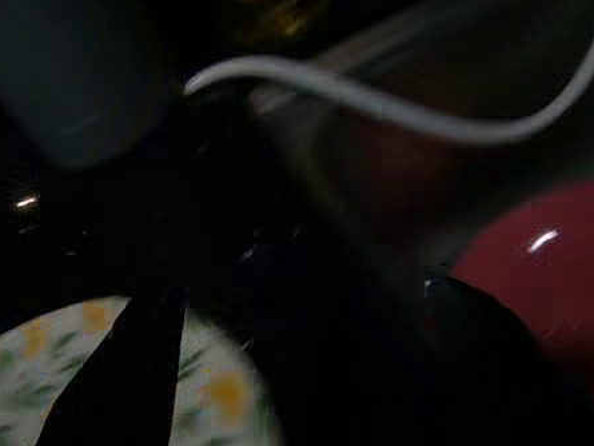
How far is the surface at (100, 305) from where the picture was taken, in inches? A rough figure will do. 9 in
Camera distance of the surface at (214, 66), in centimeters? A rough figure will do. 37 cm
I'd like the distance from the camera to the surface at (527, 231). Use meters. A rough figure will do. 0.41 m
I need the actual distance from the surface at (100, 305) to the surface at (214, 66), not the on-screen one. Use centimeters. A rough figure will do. 20 cm
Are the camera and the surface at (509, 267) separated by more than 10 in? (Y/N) Y
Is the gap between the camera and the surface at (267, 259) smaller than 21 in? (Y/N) Y
